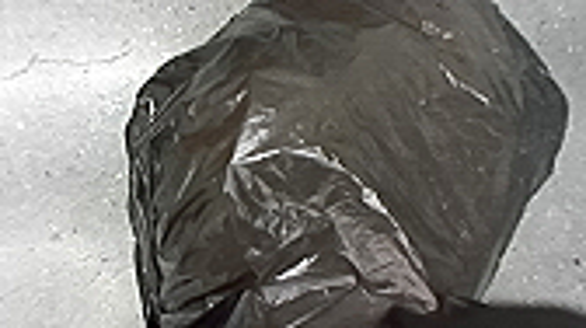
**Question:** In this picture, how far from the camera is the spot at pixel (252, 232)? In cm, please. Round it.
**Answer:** 12

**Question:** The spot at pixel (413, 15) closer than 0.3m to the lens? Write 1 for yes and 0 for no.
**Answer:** 1

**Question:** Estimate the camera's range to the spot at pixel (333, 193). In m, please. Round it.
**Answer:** 0.12

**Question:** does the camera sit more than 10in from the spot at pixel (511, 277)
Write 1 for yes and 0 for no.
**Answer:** 1

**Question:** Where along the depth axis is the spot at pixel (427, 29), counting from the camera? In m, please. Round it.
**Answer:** 0.15

